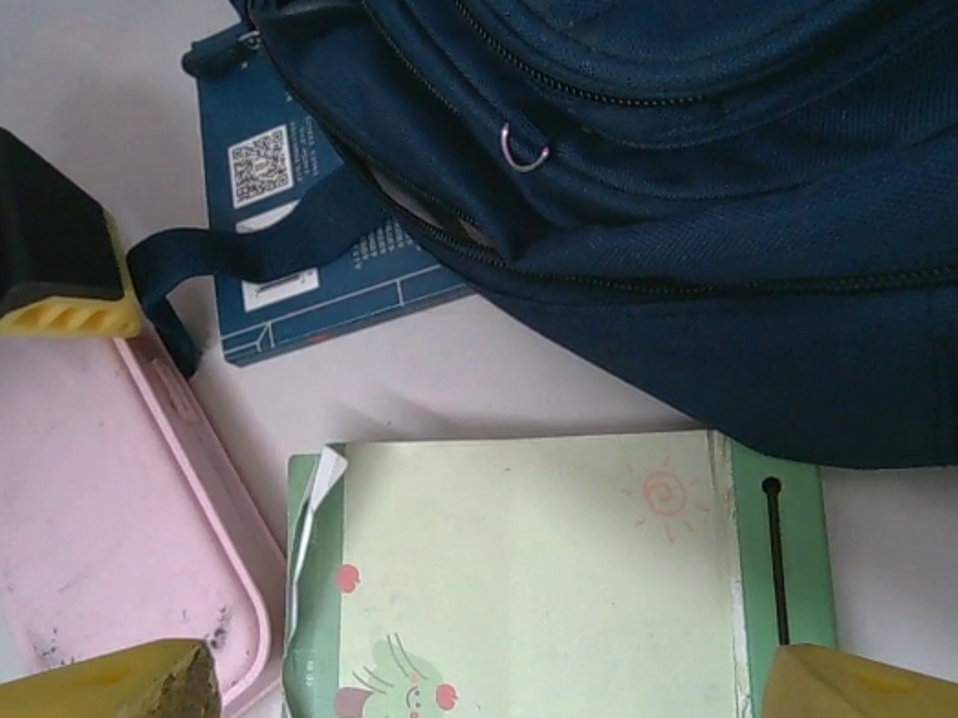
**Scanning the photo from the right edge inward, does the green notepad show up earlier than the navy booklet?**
yes

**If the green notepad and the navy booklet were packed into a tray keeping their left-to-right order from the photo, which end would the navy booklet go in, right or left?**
left

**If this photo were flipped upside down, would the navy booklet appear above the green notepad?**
no

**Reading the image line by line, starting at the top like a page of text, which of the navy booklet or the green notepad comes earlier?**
the navy booklet

